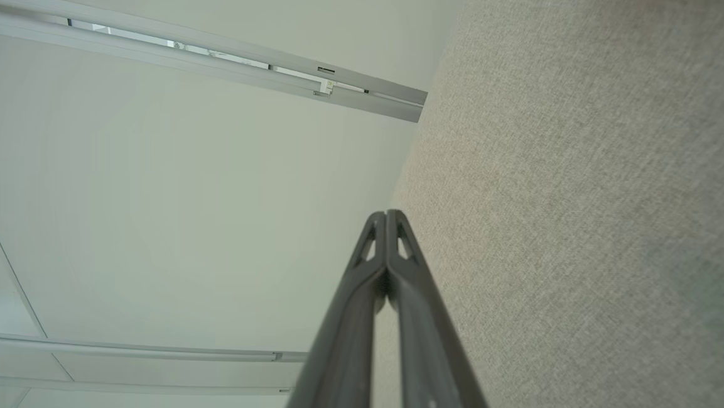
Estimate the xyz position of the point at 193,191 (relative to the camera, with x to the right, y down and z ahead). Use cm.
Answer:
(-39.5, -3.0, 74.0)

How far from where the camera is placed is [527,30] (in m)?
0.208

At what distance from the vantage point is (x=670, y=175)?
0.114 metres

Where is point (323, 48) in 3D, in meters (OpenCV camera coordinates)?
(-0.078, -0.312, 0.614)

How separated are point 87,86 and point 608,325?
0.838m

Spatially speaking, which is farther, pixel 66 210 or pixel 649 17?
pixel 66 210

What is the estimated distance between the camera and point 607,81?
144 mm

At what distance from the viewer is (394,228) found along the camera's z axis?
0.094 metres

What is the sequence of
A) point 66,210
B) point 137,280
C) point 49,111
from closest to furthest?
point 49,111 < point 66,210 < point 137,280

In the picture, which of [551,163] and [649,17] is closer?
[649,17]

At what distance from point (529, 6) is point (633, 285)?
197 millimetres

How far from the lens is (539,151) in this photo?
0.180 m

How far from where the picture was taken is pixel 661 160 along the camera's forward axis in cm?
11.7

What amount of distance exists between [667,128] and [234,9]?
2.158ft

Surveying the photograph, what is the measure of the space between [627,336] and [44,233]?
1084mm

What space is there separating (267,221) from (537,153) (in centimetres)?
72.3

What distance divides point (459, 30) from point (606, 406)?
0.338 m

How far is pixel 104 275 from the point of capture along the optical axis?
0.839 meters

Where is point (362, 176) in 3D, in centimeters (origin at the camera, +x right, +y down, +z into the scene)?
(0.0, -6.9, 78.6)

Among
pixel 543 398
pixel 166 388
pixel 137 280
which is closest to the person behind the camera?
pixel 543 398

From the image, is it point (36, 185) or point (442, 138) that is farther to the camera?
point (36, 185)

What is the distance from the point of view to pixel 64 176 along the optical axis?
682mm

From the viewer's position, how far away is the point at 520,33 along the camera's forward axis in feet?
0.707
